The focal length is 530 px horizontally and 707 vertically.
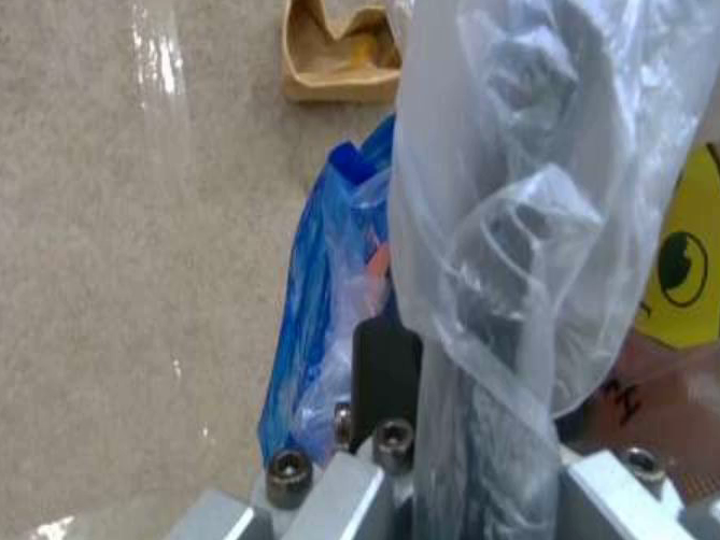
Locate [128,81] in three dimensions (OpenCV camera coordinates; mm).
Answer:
(-224, -137, 523)

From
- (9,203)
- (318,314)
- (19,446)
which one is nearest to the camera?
(318,314)

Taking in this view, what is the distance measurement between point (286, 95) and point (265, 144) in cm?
4.6

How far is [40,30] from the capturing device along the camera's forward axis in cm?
51.2

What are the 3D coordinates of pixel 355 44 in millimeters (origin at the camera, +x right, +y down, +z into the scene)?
(-4, -180, 573)

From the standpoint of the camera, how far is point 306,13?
555 mm

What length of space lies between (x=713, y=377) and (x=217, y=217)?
16.48 inches

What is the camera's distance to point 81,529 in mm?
402

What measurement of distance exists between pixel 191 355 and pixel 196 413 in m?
0.04

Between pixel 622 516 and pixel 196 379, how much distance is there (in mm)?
428

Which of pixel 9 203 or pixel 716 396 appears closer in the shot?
pixel 716 396

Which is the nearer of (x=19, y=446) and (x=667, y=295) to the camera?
(x=667, y=295)

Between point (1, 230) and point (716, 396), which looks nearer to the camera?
point (716, 396)

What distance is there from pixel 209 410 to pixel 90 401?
3.67 inches

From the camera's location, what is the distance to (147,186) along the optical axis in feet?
1.63

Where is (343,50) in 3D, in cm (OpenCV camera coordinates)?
(-1.7, -17.5, 57.1)

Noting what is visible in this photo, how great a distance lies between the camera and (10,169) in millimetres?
468

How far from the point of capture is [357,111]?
1.917ft

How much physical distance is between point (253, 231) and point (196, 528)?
1.461ft

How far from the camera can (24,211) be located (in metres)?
0.46

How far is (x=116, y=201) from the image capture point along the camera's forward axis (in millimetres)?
485

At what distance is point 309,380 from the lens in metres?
0.15

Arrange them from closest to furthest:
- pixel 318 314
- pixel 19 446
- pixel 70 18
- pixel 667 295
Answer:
pixel 318 314
pixel 667 295
pixel 19 446
pixel 70 18
